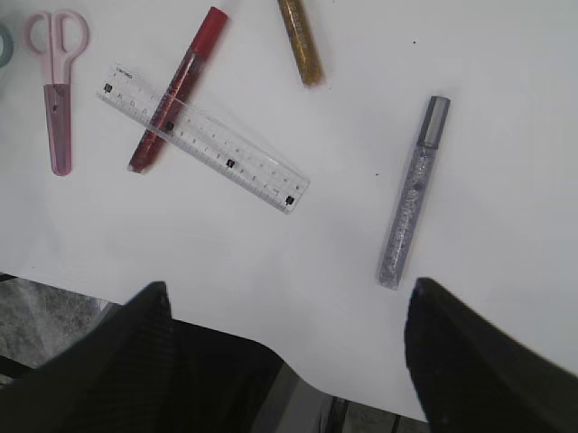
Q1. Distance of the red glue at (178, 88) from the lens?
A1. About 31.0 cm from the camera.

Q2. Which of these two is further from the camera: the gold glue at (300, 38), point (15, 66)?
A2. I think point (15, 66).

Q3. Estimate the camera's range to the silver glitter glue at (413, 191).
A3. Approximately 28.8 cm.

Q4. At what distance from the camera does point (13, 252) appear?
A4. It's roughly 36.5 cm from the lens.

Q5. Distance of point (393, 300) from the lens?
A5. Roughly 30.9 cm.

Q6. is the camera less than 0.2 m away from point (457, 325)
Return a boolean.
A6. True

